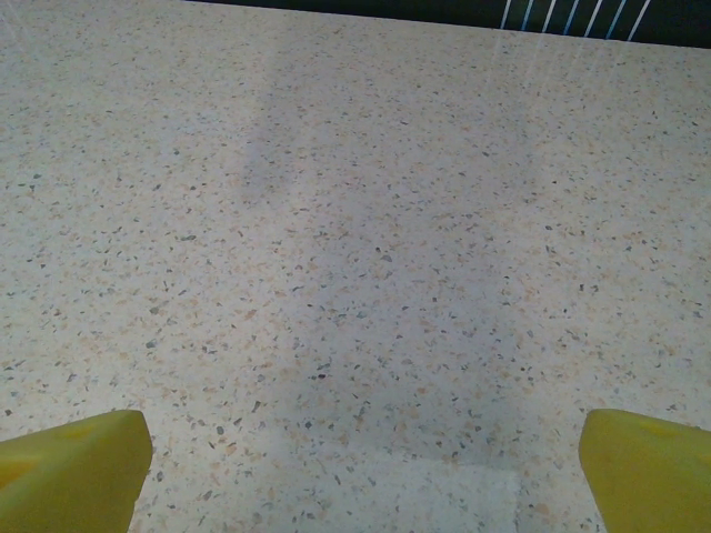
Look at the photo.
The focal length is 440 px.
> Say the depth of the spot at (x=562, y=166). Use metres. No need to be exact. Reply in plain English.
Roughly 0.27 m.
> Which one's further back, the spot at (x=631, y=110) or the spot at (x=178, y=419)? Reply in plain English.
That's the spot at (x=631, y=110).
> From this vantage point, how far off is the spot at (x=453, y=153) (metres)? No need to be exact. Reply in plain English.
0.27 m from the camera.
